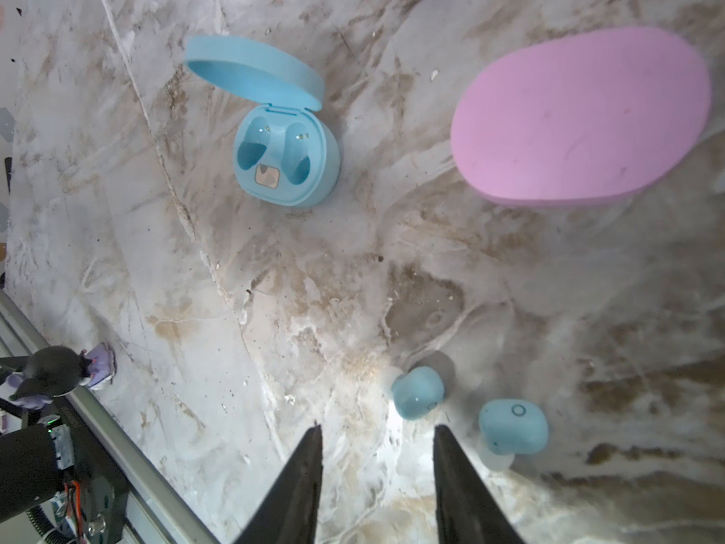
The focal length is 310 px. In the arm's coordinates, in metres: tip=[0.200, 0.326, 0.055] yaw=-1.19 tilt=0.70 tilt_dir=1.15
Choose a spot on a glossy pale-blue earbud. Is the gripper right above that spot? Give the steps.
Glossy pale-blue earbud: at (512, 420)
Going straight down, the gripper lands at: (406, 412)
Error right in the picture ≈ 0.036 m
Error up in the picture ≈ 0.002 m
Picture right, in the arm's axes = (cos(yaw), sin(yaw)) = (cos(-1.19), sin(-1.19)) = (0.372, -0.928)
Picture up, in the arm's axes = (-sin(yaw), cos(yaw)) = (0.928, 0.372)
Move = error right × picture right + error up × picture up = 0.036 × (0.372, -0.928) + 0.002 × (0.928, 0.372) = (0.015, -0.033) m
Target = tip + move = (0.200, 0.326) + (0.015, -0.033) = (0.215, 0.293) m
Distance to move = √(0.015² + (-0.033)²) = 0.036 m
Lined up (within 0.02 m)? 0.036 ≥ 0.02, so no
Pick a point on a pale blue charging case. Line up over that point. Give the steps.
Pale blue charging case: at (286, 148)
Going straight down, the gripper lands at: (406, 412)
Error right in the picture ≈ -0.055 m
Error up in the picture ≈ 0.102 m
Picture right, in the arm's axes = (cos(yaw), sin(yaw)) = (cos(-1.19), sin(-1.19)) = (0.372, -0.928)
Picture up, in the arm's axes = (-sin(yaw), cos(yaw)) = (0.928, 0.372)
Move = error right × picture right + error up × picture up = -0.055 × (0.372, -0.928) + 0.102 × (0.928, 0.372) = (0.074, 0.089) m
Target = tip + move = (0.200, 0.326) + (0.074, 0.089) = (0.274, 0.415) m
Distance to move = √(0.074² + 0.089²) = 0.116 m
Lined up before the move (within 0.02 m)? 0.116 ≥ 0.02, so no
